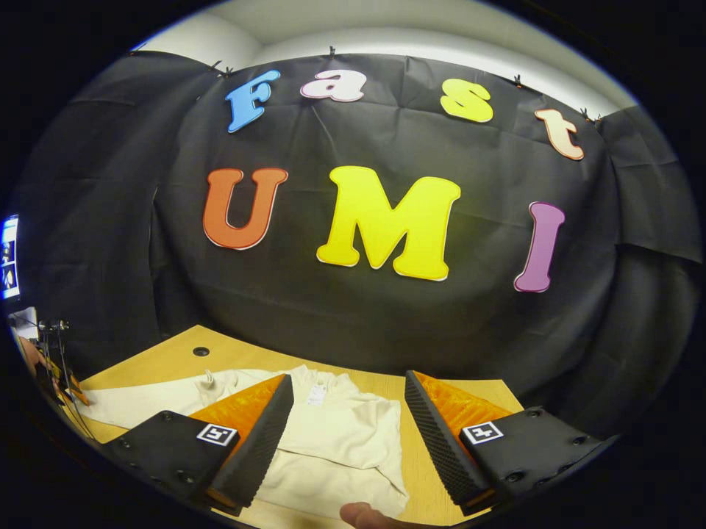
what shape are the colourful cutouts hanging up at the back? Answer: letters of the alphabet
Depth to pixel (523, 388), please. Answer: The camera is separated from pixel (523, 388) by 59.1 centimeters.
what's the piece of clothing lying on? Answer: it's lying on a light wooden table.
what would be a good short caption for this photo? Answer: gripper reaching toward a cream garment
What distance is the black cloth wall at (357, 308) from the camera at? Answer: Relative to the camera, the black cloth wall at (357, 308) sits at a depth of 64.6 centimeters.
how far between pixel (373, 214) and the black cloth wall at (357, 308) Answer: Measured point to point, pixel (373, 214) and the black cloth wall at (357, 308) are 29.8 centimeters apart.
